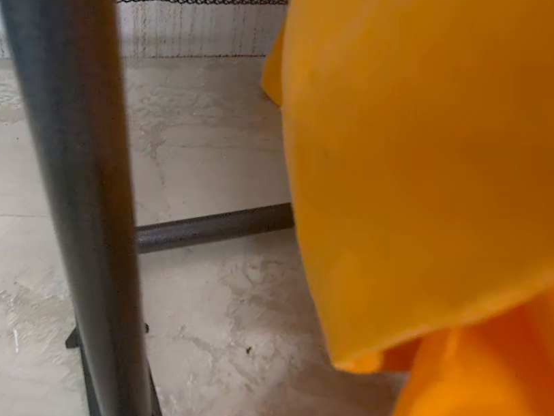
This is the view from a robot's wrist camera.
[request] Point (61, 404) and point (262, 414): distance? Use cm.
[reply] approx. 7.7 centimeters
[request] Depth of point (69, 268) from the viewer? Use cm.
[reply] approx. 7.6 centimeters
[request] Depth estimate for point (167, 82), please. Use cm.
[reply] approx. 33.4 centimeters
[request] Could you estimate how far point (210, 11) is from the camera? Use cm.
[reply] approx. 36.1 centimeters
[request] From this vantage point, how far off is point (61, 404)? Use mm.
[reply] approx. 154 millimeters
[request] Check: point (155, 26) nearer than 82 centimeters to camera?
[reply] yep
